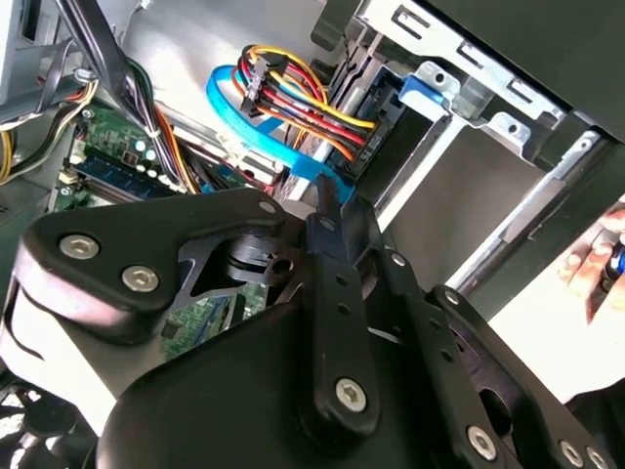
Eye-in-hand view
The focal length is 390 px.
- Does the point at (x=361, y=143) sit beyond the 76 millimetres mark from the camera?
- Yes
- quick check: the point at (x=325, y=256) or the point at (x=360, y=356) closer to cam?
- The point at (x=360, y=356)
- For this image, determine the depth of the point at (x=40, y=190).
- 321 millimetres
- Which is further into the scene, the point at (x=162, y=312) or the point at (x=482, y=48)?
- The point at (x=482, y=48)
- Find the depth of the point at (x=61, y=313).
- 68 millimetres
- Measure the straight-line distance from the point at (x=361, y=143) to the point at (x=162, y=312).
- 105 millimetres
